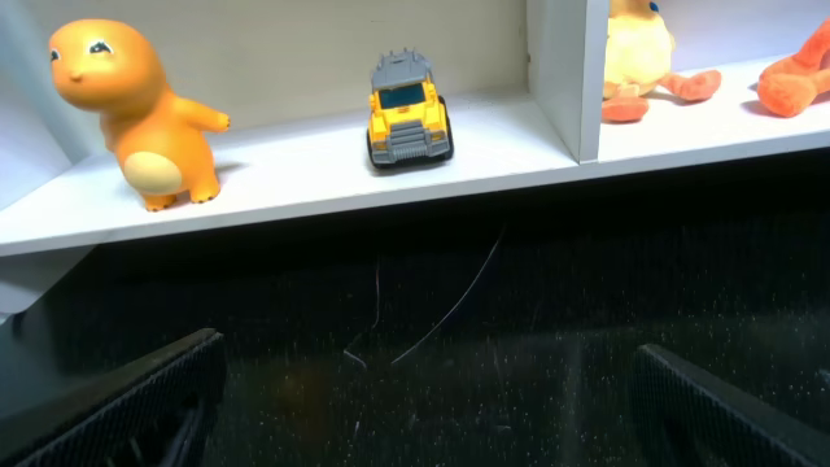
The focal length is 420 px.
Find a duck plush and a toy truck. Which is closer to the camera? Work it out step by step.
Duck plush: pixel (641, 39), depth ≈ 32.2 cm
Toy truck: pixel (410, 131), depth ≈ 29.2 cm
Compare the depths: 29.2 < 32.2
Closer: toy truck
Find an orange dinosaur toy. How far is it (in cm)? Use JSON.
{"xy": [794, 82], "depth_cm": 27.8}
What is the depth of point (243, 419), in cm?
27.1
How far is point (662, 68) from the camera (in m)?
0.330
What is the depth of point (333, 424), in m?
0.256
